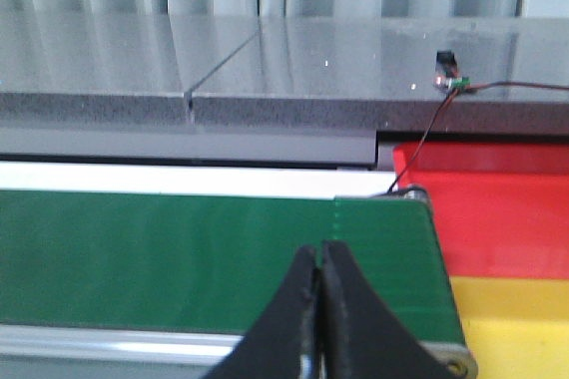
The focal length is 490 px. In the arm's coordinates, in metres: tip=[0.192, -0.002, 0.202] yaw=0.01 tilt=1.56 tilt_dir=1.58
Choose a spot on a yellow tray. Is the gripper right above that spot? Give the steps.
Yellow tray: pixel (544, 338)
Where the gripper would land: below the picture
Error right in the picture ~ 0.152 m
Error up in the picture ~ 0.182 m
Picture right, in the arm's axes = (cos(yaw), sin(yaw)) = (cos(0.01), sin(0.01)) = (1.000, 0.010)
Picture up, in the arm's axes = (-sin(yaw), cos(yaw)) = (-0.010, 1.000)
Move = error right * picture right + error up * picture up = 0.152 * (1.000, 0.010) + 0.182 * (-0.010, 1.000) = (0.150, 0.184) m
Goal = tip + move = (0.192, -0.002) + (0.150, 0.184) = (0.342, 0.182) m
Distance to move = sqrt(0.150**2 + 0.184**2) = 0.237 m
Lined up (within 0.02 m)? 0.237 >= 0.02, so no
